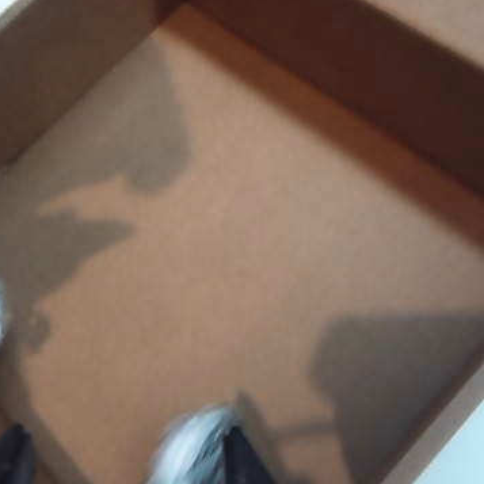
shift to point the jaws at the blurred paper ball at (187, 473): Right by 0.8 centimetres; down by 8.5 centimetres
